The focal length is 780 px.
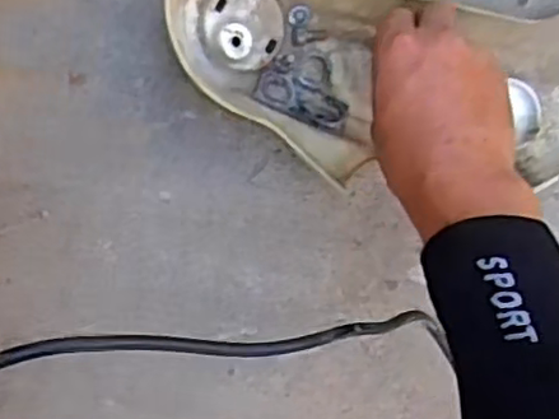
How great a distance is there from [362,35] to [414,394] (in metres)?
0.239

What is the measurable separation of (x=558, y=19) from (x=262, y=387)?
312mm

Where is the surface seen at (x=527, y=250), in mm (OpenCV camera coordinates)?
(116, 21, 384)

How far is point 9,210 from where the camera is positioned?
1.569 feet

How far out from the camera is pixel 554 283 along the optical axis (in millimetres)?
374

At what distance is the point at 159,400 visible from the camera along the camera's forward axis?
19.42 inches

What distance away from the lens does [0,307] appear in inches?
18.33

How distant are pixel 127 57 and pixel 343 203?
16.7 centimetres

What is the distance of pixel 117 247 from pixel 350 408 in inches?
7.41

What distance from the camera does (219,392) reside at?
503mm

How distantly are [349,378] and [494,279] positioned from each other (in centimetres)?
18.2

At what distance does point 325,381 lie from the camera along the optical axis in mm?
515

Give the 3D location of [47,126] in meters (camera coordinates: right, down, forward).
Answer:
(-0.146, -0.052, 0.490)

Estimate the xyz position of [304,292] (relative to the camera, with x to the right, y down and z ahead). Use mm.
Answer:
(16, 56, 521)

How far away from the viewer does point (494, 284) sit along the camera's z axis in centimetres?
36.4

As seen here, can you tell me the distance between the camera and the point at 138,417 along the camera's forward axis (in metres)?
0.489

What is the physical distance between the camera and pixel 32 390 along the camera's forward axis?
1.553ft
